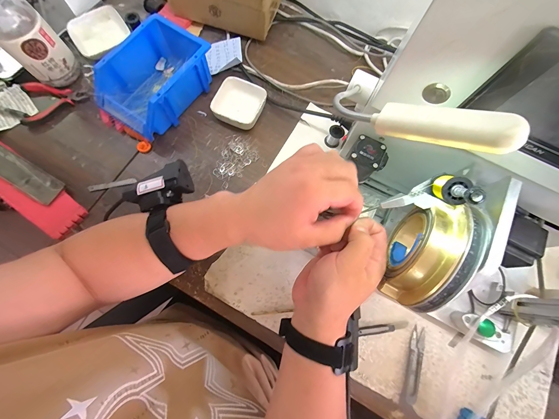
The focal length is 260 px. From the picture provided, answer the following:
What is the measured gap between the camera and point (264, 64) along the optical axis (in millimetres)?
519

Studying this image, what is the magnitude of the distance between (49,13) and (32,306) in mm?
624

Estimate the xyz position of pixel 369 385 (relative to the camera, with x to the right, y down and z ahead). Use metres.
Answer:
(0.129, 0.254, 0.376)

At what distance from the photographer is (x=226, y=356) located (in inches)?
15.21

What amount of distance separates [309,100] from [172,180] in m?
0.32

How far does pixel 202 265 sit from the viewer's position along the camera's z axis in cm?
40.7

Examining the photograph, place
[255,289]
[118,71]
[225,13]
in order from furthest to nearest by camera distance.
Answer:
[225,13] → [118,71] → [255,289]

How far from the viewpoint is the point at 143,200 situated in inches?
11.80

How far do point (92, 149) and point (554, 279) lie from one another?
0.82m

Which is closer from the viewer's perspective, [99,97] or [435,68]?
[435,68]

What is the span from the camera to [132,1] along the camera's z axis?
58.0 cm

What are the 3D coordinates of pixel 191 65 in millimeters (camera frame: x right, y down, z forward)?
(-141, -232, 419)

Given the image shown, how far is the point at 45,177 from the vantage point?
0.42 meters

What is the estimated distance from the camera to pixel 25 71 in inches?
18.67

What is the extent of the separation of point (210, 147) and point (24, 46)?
12.29 inches

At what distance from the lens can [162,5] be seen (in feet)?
1.79

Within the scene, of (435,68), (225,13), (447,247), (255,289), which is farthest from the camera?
(225,13)

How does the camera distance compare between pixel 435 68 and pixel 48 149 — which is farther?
pixel 48 149

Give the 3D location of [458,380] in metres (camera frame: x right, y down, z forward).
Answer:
(0.264, 0.251, 0.384)

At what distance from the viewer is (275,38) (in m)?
0.54

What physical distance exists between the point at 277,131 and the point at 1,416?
1.496 ft

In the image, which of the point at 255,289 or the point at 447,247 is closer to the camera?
the point at 447,247

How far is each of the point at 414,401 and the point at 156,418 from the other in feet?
1.11
